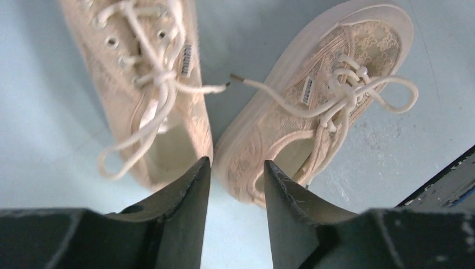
Seen from the camera, does reaching the shoe at x=337, y=65 from its left put the hand between the thin dark scratch at x=434, y=75 and the shoe at x=337, y=65?

no

Someone sees this photo reflected in a mirror. Which half, right or left, should they look at to find the thin dark scratch at x=434, y=75?

left

After exchanging the positions of the thin dark scratch at x=434, y=75 and the shoe at x=337, y=65, would the camera see the shoe at x=337, y=65 as the more distant of the two?

yes

If the thin dark scratch at x=434, y=75 is ranked as more distant from the camera than the shoe at x=337, y=65, is that ranking wrong or correct?

correct

